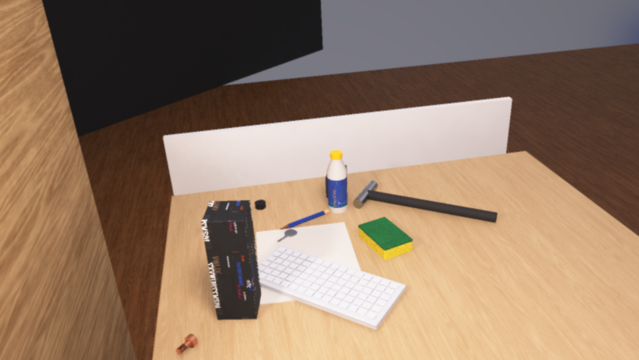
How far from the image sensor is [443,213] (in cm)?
132.7

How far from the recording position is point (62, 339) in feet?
3.598

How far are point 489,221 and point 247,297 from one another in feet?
2.001

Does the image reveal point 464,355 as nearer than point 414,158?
Yes

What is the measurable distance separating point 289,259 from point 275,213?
23.4cm

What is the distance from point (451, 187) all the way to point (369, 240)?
35.9cm

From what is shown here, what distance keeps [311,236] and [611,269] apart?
628mm

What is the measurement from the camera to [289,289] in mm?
1072

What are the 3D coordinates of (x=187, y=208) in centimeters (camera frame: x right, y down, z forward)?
(-34.2, 7.4, 141.6)

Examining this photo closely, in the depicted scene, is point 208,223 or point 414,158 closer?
point 208,223

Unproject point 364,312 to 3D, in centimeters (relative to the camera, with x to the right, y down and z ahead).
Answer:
(8.1, 24.2, 99.8)

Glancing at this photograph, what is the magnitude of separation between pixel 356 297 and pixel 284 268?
0.173 m

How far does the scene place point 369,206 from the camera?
138.3 centimetres

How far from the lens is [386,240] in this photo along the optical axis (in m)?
1.183

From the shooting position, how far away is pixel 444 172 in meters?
1.533

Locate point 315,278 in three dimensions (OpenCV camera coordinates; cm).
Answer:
(-0.7, 19.6, 109.7)

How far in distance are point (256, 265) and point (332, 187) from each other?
1.177 ft

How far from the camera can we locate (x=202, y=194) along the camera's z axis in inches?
58.38

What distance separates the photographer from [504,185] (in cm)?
144.6

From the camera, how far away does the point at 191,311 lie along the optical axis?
105.4 centimetres

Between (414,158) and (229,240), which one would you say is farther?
(414,158)
